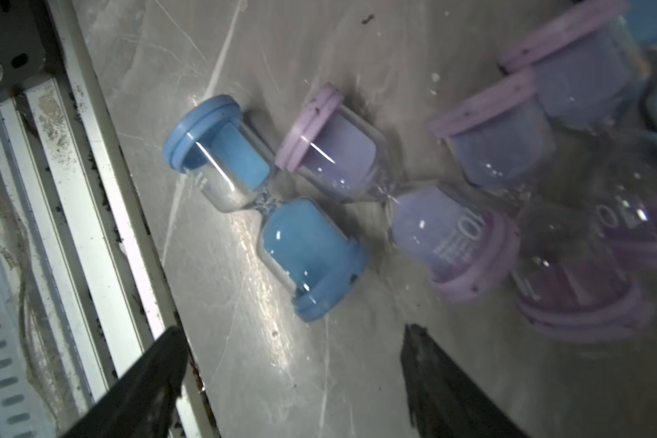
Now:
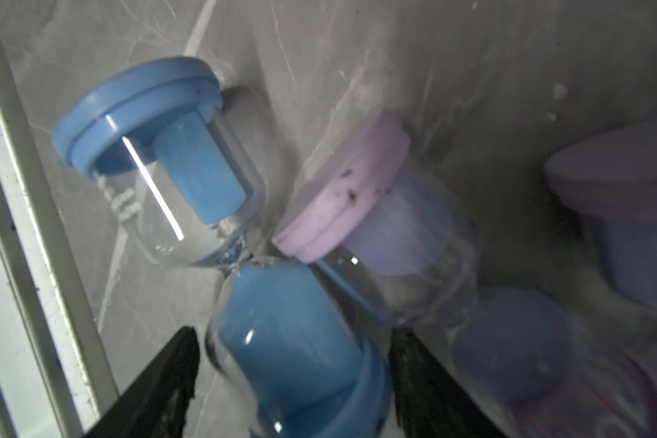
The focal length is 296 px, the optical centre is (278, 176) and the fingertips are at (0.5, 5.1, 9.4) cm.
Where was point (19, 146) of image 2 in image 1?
[110, 147]
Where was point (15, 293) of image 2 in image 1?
[107, 244]
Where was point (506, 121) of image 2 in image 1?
[407, 98]
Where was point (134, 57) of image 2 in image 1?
[180, 85]
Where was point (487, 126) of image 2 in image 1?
[396, 102]
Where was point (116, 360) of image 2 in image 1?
[174, 284]
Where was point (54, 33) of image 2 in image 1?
[131, 76]
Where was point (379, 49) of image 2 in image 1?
[326, 65]
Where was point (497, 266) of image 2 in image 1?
[414, 171]
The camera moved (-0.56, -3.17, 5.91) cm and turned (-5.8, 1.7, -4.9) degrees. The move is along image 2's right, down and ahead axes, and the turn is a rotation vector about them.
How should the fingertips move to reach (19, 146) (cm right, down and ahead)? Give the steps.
In image 1: (110, 147)
Lens distortion: small
With the camera's turn undone = (110, 147) rotated by (5.8, -1.7, 4.9) degrees = (100, 100)
Shift in x = 100 - 19 = 81 px
Pixels from centre = 100 - 278 = -178 px
Depth = (focal length * move right - pixels from centre * move ahead) / shift = (296 * (-0.56) - (-178) * 5.91) / 81 = (-165.76 - (-1051.98)) / 81 = 886.22 / 81 = 10.9 cm
Right of the camera = (x - centre x) * depth / focal length = (19 - 278) * 10.9 / 296 = -9.5 cm
Down from the camera = (y - centre y) * depth / focal length = (146 - 176) * 10.9 / 296 = -1.1 cm
Offset = (right, down, depth) - fingertips = (-9.5, -1.1, 10.9) - (0.5, 5.1, 9.4) = (-10.0, -6.2, 1.5) cm
Would closing now pinch that exact spot? no
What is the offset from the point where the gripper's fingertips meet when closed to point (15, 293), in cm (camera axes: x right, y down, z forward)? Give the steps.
In image 1: (107, 244)
Lens distortion: small
With the camera's turn undone = (107, 244) rotated by (5.8, -1.7, 4.9) degrees = (94, 199)
Shift in y = 199 - 293 = -94 px
Pixels from centre = 199 - 176 = 23 px
Depth = (focal length * move down - pixels from centre * move ahead) / shift = (296 * (-3.17) - 23 * 5.91) / (-94) = (-938.32 - 135.93) / (-94) = -1074.25 / (-94) = 11.4 cm
Right of the camera ~ -10.2 cm
Down from the camera ~ 4.2 cm
Offset = (right, down, depth) - fingertips = (-10.2, 4.2, 11.4) - (0.5, 5.1, 9.4) = (-10.7, -0.9, 2.0) cm
Would closing now pinch that exact spot? no
